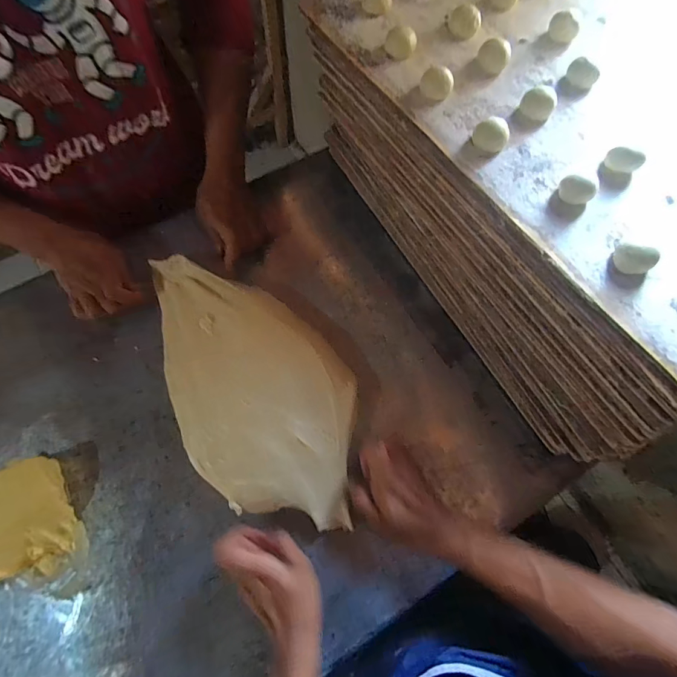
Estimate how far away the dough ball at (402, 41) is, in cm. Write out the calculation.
Edges: (400, 25), (400, 61)
True size ≈ 4.1 cm
Size in the image = 61 - 25 = 36 px
Focal length ≈ 380 px
Depth = focal length · true size / size in the image = 380 · 4.1 / 36 = 43.3 cm
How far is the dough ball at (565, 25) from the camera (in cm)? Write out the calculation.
Edges: (563, 10), (563, 45)
True size ≈ 4.1 cm
Size in the image = 45 - 10 = 35 px
Depth = focal length · true size / size in the image = 380 · 4.1 / 35 = 44.5 cm
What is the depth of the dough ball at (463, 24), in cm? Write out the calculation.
Edges: (464, 3), (463, 40)
True size ≈ 4.2 cm
Size in the image = √((464 - 463)² + (40 - 3)²) = 37 px
Depth = focal length · true size / size in the image = 380 · 4.2 / 37 = 43.1 cm
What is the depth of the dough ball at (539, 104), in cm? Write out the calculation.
Edges: (550, 87), (527, 119)
True size ≈ 4.3 cm
Size in the image = √((550 - 527)² + (119 - 87)²) = 39 px
Depth = focal length · true size / size in the image = 380 · 4.3 / 39 = 41.9 cm
